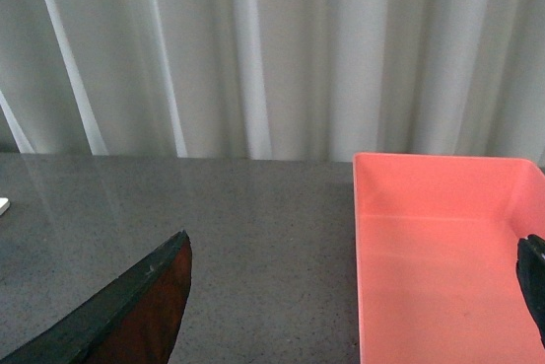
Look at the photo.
(1) How far does the arm still need to advance before the fingertips are even with the bin at (443,271)?
Solution: 27.8cm
(2) As seen by the hand camera, should the hand move up or down to line up on the bin at (443,271)?
Solution: Down
(3) Exercise: find the lateral displacement from the fingertips to the bin at (443,271).
Solution: Right: 15.2cm
